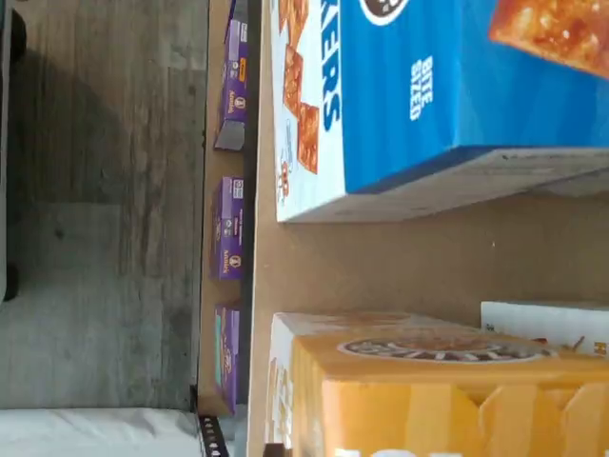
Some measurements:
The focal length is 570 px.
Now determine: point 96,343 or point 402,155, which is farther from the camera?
point 96,343
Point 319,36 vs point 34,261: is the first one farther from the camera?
no
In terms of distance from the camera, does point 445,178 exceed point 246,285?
no
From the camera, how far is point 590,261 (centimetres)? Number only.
36.4
